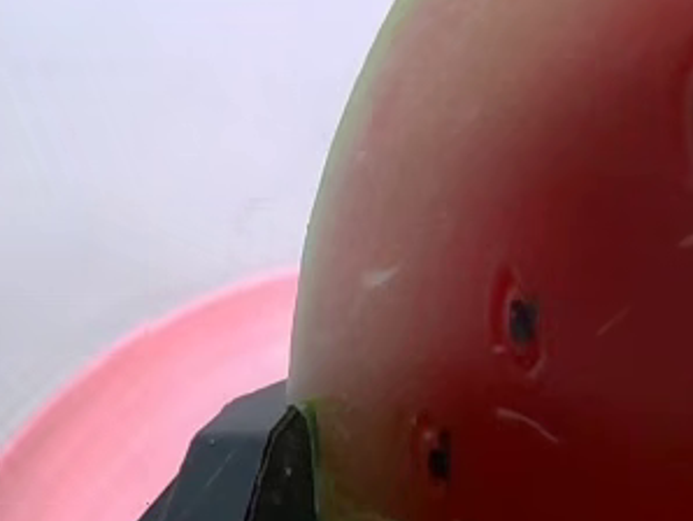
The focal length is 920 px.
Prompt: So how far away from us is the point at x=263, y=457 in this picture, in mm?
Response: 80 millimeters.

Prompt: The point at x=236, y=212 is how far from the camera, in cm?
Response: 30.2 centimeters.

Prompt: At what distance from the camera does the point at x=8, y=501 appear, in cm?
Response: 20.5 centimeters.

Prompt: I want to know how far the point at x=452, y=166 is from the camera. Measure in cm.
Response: 7.3 centimeters.

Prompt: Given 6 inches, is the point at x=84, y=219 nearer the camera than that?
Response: No.

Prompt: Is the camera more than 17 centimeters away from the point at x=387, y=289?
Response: No.

